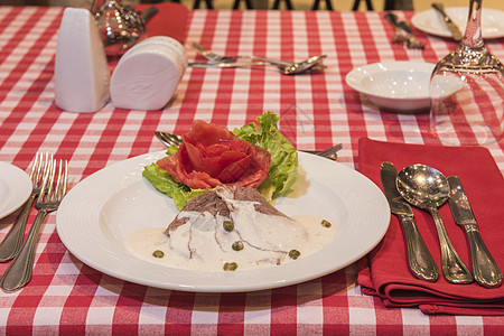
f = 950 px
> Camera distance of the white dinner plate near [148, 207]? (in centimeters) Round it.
The depth is 90 cm.
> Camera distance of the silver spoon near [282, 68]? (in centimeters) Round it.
The depth is 131 cm.
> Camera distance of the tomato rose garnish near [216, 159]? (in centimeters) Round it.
The depth is 89 cm.
